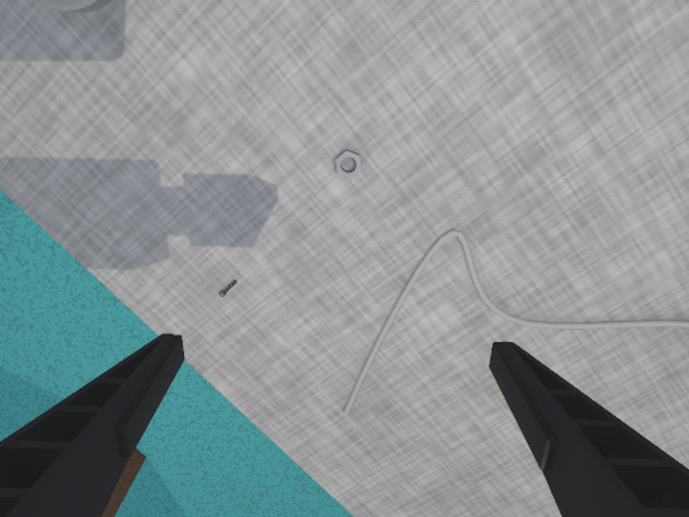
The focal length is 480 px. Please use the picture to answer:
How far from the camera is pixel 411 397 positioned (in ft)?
1.55

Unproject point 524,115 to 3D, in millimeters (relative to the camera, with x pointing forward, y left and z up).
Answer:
(376, -137, 108)

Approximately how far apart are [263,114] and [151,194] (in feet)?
0.39

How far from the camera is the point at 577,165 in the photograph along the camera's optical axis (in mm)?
388

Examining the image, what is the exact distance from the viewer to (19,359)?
1570 mm

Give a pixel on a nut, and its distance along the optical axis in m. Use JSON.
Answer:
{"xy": [351, 171], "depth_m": 0.385}

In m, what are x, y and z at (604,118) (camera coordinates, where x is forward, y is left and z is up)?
(0.375, -0.197, 0.106)

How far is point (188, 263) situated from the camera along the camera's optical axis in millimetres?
425

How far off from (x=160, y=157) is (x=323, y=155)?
13.4 cm

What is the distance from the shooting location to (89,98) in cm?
37.6

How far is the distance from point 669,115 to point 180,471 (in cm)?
183.7

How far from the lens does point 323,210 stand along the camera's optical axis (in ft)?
1.33

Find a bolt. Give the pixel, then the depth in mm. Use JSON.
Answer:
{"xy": [224, 292], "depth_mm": 429}

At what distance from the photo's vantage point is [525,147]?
0.38 m

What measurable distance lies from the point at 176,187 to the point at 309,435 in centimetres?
28.0

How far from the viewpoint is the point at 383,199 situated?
40.1 cm
